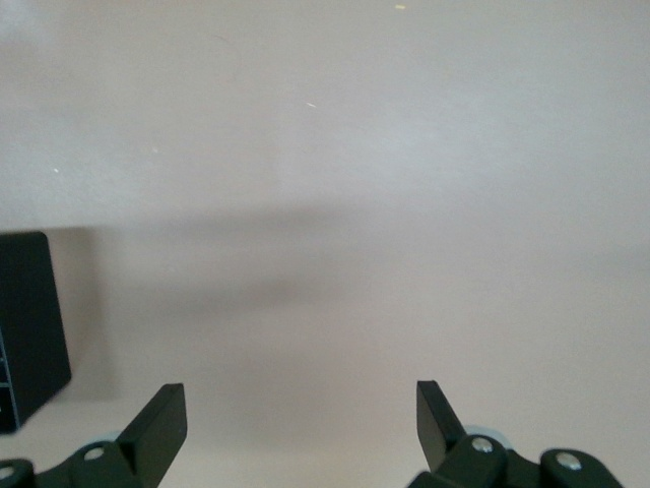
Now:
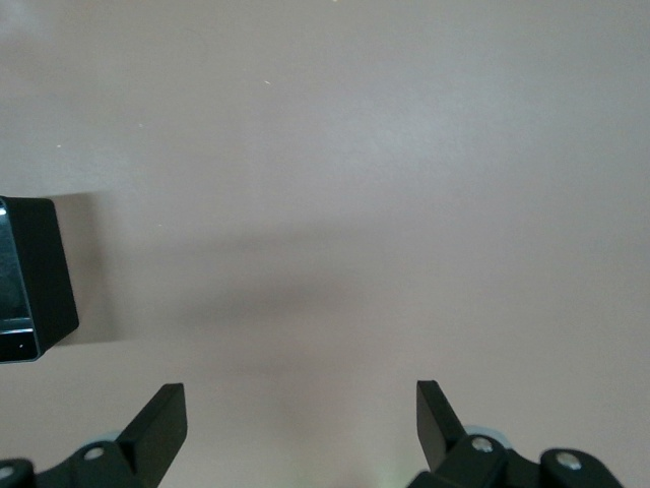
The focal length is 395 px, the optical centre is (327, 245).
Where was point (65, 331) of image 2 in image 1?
[53, 389]
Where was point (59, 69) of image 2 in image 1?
[60, 78]
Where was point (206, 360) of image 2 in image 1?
[218, 426]
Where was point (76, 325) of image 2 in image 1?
[68, 380]
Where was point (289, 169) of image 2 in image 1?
[331, 210]
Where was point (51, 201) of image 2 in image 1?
[43, 234]
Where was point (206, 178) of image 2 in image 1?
[230, 216]
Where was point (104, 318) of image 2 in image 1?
[100, 371]
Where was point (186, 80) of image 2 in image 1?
[211, 98]
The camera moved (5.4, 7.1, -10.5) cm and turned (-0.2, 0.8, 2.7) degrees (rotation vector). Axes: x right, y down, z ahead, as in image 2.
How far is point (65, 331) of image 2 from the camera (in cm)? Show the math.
Match in image 1: (53, 389)
Lens distortion: small
Without the rotation = (53, 389) rotated by (0.2, -0.8, -2.7) degrees = (52, 402)
Shift in y = 402 - 331 = 71 px
Pixels from centre = 402 - 245 = 157 px
Depth = (focal length × move down - pixels from centre × move ahead) / shift = (395 × 7.1 - 157 × (-10.5)) / 71 = (2804.5 - (-1648.5)) / 71 = 4453 / 71 = 62.7 cm
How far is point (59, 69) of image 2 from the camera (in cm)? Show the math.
Match in image 1: (60, 78)
Lens distortion: small
Without the rotation = (60, 78) rotated by (0.2, -0.8, -2.7) degrees = (44, 88)
Shift in y = 88 - 69 = 19 px
Pixels from centre = 88 - 245 = -157 px
Depth = (focal length × move down - pixels from centre × move ahead) / shift = (395 × 7.1 - (-157) × (-10.5)) / 19 = (2804.5 - 1648.5) / 19 = 1156 / 19 = 60.8 cm
